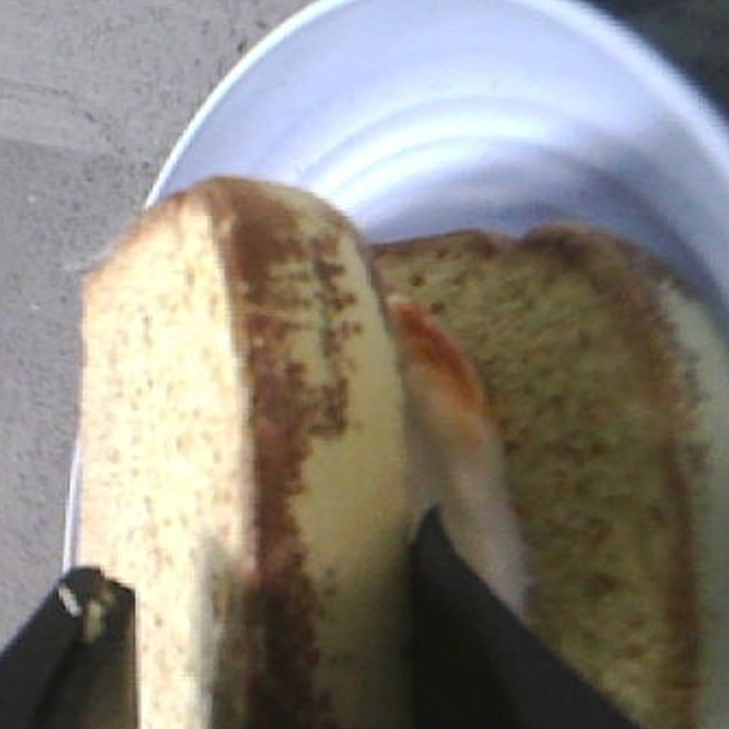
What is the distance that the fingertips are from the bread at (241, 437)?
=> 2.6 cm
